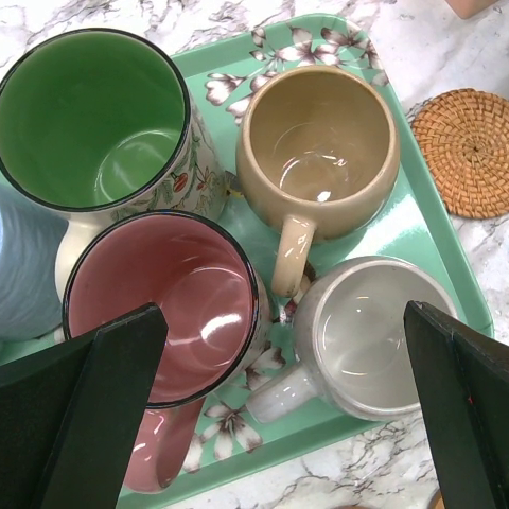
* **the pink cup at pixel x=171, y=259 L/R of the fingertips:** left
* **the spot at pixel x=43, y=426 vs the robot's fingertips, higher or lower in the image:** lower
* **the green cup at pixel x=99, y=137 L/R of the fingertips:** left
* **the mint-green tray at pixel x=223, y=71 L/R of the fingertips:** left
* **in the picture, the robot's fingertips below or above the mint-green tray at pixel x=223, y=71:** below
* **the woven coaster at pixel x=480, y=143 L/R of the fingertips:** right
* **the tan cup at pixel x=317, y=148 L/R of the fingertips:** right
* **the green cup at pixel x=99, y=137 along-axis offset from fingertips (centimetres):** 16.3
